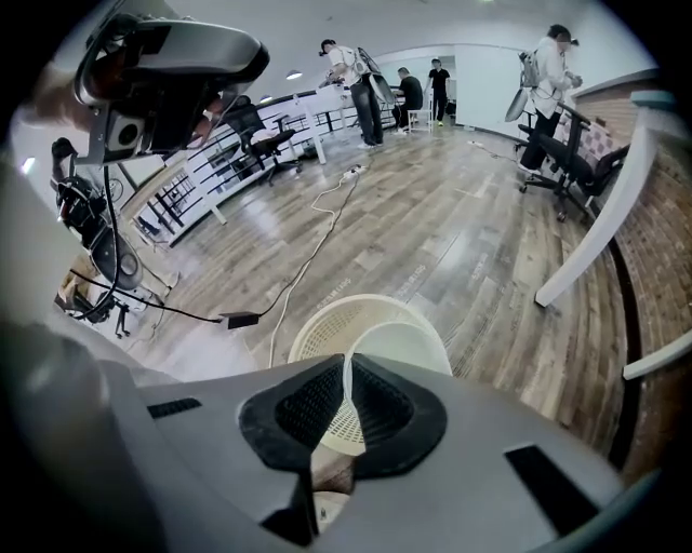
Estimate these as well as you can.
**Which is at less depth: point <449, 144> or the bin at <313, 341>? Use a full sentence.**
Between point <449, 144> and the bin at <313, 341>, the one more in the foreground is the bin at <313, 341>.

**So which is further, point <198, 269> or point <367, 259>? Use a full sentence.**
Of point <198, 269> and point <367, 259>, the more distant from the viewpoint is point <198, 269>.

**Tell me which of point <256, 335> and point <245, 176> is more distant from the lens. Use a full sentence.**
Measured from the camera, the farther of point <256, 335> and point <245, 176> is point <245, 176>.

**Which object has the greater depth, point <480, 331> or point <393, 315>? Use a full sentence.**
Of point <480, 331> and point <393, 315>, the one sitting further away is point <480, 331>.

